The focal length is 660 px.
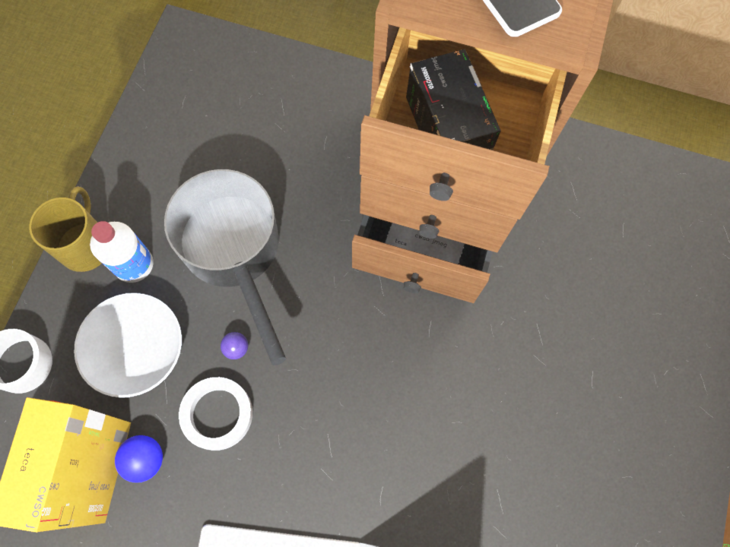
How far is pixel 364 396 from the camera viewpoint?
1.04 metres

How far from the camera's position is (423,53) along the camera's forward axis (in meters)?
0.87

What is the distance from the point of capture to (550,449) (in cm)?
102.4

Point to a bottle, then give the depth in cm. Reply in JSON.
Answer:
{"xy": [121, 251], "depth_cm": 99.2}

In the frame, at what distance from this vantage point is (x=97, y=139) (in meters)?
2.10

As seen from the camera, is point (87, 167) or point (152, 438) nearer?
point (152, 438)

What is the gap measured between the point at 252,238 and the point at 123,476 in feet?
1.37

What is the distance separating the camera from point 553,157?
1.18 m

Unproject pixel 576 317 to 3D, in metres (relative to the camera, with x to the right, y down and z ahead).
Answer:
(0.349, 0.072, 1.091)

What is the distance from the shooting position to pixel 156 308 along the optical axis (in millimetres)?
1051

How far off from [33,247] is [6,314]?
211 millimetres

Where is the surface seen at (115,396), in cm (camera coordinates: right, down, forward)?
(-38.9, 19.3, 103.5)

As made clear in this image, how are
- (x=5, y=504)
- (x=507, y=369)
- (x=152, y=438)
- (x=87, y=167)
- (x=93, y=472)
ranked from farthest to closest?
(x=87, y=167), (x=507, y=369), (x=152, y=438), (x=93, y=472), (x=5, y=504)

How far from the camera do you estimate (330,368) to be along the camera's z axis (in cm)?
105.6

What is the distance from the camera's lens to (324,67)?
1.23m

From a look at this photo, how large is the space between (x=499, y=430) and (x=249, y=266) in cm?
46.6

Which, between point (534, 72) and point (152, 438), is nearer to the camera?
point (534, 72)

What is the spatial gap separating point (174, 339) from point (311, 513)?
1.119 ft

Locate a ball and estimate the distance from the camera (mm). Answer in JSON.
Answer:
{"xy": [138, 459], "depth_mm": 944}
